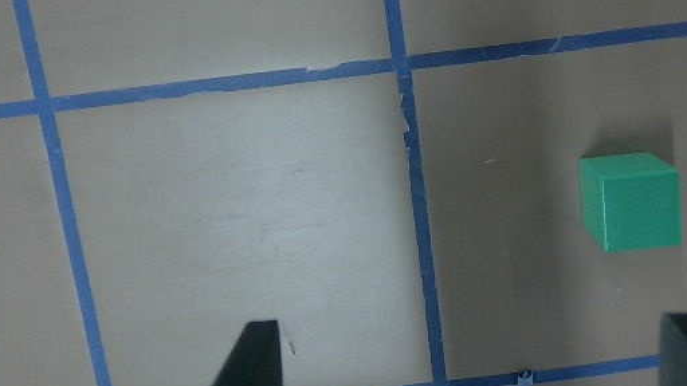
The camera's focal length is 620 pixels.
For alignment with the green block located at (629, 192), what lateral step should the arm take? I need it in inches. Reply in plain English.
The left-right offset of the green block located at (629, 192) with respect to the end effector is 5in right.

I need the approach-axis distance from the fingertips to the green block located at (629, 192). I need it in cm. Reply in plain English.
Projected onto the approach axis, the distance from the fingertips to the green block located at (629, 192) comes to 22cm.

